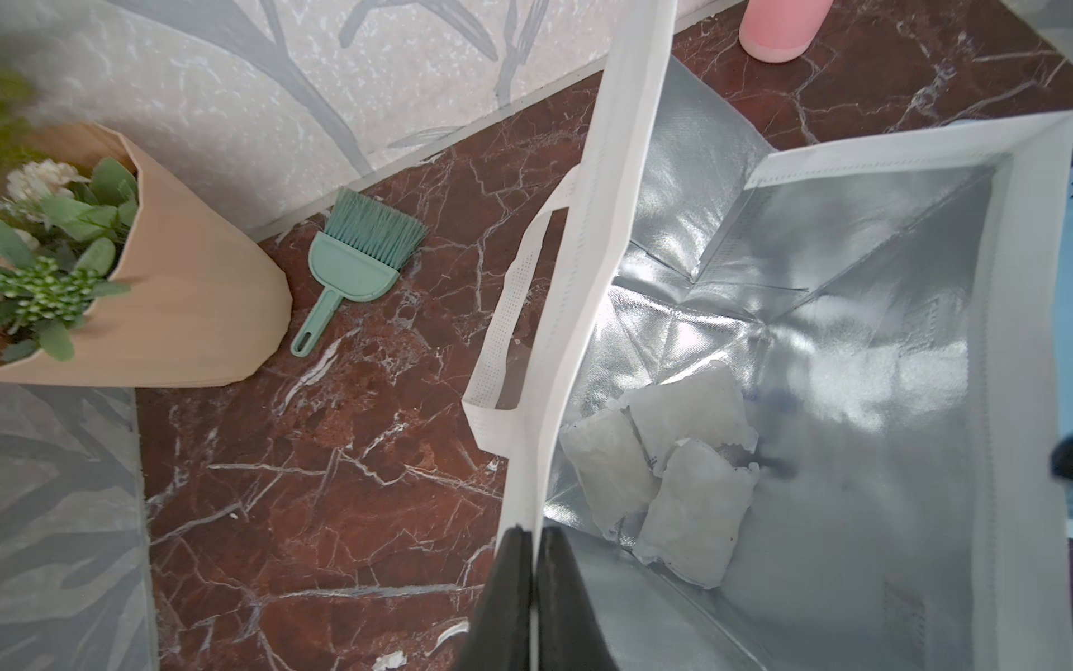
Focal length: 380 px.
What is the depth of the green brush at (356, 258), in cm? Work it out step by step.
True span: about 19.0 cm
Edges: (304, 356), (386, 205)
Span in the image = sqrt((386 - 304)^2 + (356 - 205)^2) = 172 px
Distance = focal length * true span / span in the image = 380 * 19.0 / 172 = 42.0 cm
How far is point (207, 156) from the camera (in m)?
0.409
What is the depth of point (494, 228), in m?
0.442
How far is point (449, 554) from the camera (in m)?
0.357
